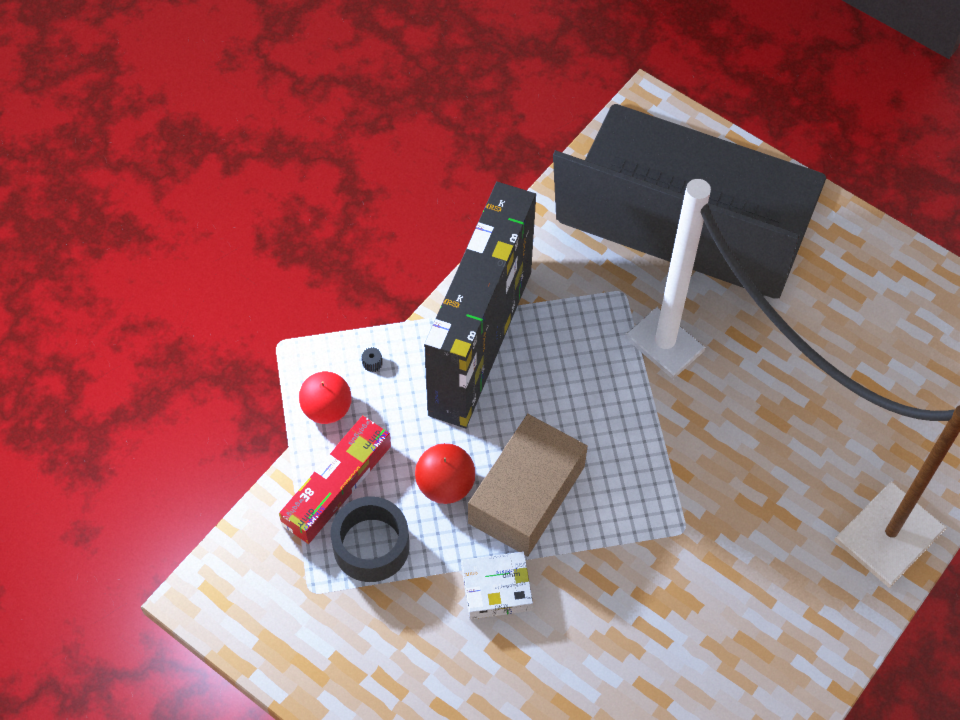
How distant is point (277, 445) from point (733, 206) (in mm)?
968

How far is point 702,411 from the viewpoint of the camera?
220.1 cm

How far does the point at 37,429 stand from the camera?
9.396ft

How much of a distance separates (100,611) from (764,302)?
4.360 ft

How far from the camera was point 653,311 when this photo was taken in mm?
2262

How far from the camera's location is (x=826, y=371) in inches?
76.91

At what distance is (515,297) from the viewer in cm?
223.9

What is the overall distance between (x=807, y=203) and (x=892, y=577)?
0.59 m

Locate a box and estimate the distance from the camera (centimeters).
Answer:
(527, 484), 207.1 centimeters

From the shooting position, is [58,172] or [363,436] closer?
[363,436]

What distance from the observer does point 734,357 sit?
7.361 ft

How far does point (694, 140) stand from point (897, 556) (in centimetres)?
71.1

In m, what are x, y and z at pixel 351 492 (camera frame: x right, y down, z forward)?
(-0.172, 0.178, 2.134)

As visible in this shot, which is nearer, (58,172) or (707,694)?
(707,694)

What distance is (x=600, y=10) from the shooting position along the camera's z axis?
3.35 meters

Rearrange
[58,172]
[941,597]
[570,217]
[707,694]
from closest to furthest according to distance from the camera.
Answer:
1. [707,694]
2. [570,217]
3. [941,597]
4. [58,172]

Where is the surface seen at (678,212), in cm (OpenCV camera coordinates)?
(26.8, -19.9, 215.3)

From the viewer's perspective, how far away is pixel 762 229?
6.880 feet
